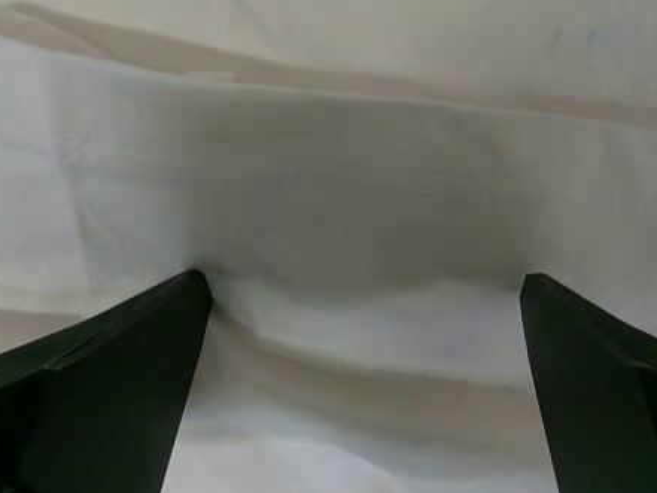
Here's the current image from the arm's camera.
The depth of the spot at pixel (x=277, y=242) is 14.8 cm.
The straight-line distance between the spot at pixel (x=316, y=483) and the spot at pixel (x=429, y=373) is 5.1 cm.
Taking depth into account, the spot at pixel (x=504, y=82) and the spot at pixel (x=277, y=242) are 6.8 cm apart.
